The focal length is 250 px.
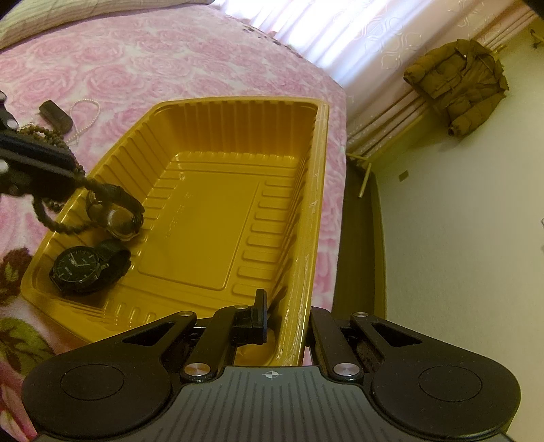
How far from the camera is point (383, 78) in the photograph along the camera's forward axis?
1.396 meters

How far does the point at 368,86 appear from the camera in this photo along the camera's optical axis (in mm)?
1482

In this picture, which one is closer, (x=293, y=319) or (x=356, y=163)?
(x=293, y=319)

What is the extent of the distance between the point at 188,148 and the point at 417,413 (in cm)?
32.3

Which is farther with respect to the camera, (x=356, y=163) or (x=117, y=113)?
(x=356, y=163)

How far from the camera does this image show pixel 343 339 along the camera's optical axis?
0.072 metres

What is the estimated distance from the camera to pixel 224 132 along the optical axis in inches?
10.76

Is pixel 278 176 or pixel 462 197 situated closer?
pixel 278 176

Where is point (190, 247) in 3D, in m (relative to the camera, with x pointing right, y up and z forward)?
(-0.070, -0.011, 0.212)

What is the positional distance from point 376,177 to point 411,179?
1.385 ft

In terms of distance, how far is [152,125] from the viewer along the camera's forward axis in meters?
0.252

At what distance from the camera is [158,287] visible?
190 millimetres

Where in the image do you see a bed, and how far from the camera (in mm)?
[177,61], 450 mm

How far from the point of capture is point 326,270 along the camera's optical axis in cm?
35.1

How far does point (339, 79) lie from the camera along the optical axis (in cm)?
151.0

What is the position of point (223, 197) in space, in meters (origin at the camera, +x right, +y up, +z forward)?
(-0.047, 0.036, 0.245)

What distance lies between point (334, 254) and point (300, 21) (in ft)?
5.537

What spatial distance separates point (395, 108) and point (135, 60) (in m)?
1.735
